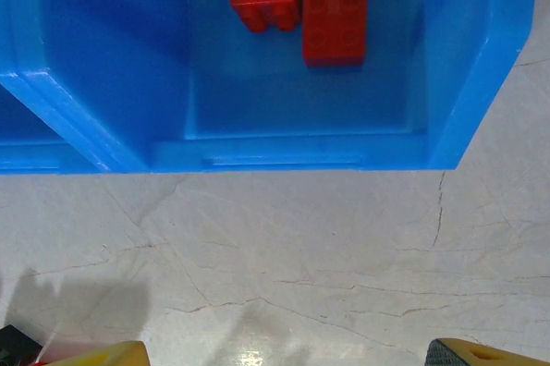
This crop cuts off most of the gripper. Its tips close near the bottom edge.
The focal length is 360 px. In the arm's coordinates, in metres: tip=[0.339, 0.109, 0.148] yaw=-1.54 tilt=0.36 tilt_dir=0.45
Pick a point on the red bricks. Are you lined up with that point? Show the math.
Red bricks: pixel (335, 32)
Going straight down, the gripper lands at: (319, 250)
Gap right in the image ≈ 0.010 m
Gap up in the image ≈ 0.118 m
Image right, in the arm's axes = (cos(yaw), sin(yaw)) = (cos(-1.54), sin(-1.54)) = (0.031, -1.000)
Image up, in the arm's axes = (-sin(yaw), cos(yaw)) = (1.000, 0.031)
Move = gap right × image right + gap up × image up = 0.010 × (0.031, -1.000) + 0.118 × (1.000, 0.031) = (0.118, -0.006) m
Target = tip + move = (0.339, 0.109) + (0.118, -0.006) = (0.457, 0.103) m
Length of the move = √(0.118² + (-0.006)²) = 0.118 m
Lined up (within 0.02 m)? 0.118 ≥ 0.02, so no
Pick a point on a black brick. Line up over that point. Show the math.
Black brick: pixel (9, 349)
Going straight down, the gripper lands at: (319, 250)
Gap right in the image ≈ -0.224 m
Gap up in the image ≈ -0.075 m
Image right, in the arm's axes = (cos(yaw), sin(yaw)) = (cos(-1.54), sin(-1.54)) = (0.031, -1.000)
Image up, in the arm's axes = (-sin(yaw), cos(yaw)) = (1.000, 0.031)
Move = gap right × image right + gap up × image up = -0.224 × (0.031, -1.000) + (-0.075) × (1.000, 0.031) = (-0.082, 0.222) m
Target = tip + move = (0.339, 0.109) + (-0.082, 0.222) = (0.257, 0.331) m
Length of the move = √((-0.082)² + 0.222²) = 0.237 m
Lined up already (within 0.02 m)? 0.237 ≥ 0.02, so no
